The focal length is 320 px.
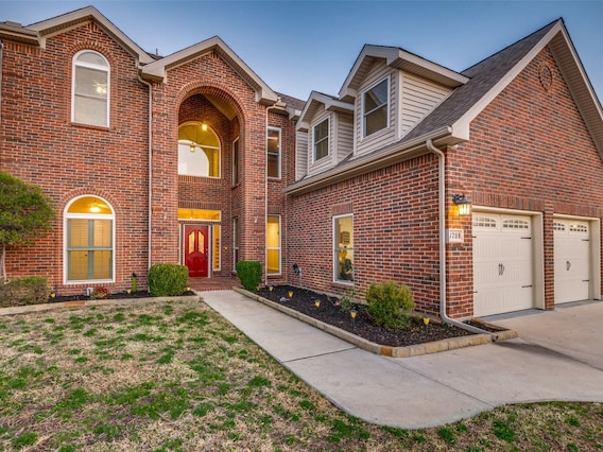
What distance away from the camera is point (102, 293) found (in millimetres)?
8228

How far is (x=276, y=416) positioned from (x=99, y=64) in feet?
33.4

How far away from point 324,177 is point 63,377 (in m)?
6.91

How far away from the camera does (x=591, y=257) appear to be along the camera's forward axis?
29.1 feet

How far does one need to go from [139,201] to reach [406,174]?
7.35 metres

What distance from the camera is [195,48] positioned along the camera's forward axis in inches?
386

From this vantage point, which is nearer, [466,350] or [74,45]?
[466,350]

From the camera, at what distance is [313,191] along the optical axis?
10.2m

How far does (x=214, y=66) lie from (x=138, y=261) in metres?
6.52

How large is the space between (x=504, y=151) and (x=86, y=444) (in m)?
8.02

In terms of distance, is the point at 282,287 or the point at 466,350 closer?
the point at 466,350

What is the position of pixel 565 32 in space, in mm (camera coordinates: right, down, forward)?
(6190, -4542, 7432)

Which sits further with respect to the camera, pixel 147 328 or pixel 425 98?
pixel 425 98

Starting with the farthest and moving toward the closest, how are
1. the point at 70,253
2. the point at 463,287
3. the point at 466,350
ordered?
the point at 70,253 > the point at 463,287 > the point at 466,350

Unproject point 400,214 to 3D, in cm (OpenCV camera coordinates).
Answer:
(209, -23, 672)

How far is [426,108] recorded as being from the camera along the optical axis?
24.9 feet

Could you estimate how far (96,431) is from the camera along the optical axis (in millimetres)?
2736

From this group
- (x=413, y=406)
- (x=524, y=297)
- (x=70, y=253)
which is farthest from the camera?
(x=70, y=253)

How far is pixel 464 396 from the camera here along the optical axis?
3331 millimetres

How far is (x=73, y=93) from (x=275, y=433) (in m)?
9.94

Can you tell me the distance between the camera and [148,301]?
8165 mm

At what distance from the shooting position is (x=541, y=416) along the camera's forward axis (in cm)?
297

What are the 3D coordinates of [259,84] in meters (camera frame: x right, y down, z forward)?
(-1.39, -4.72, 10.77)
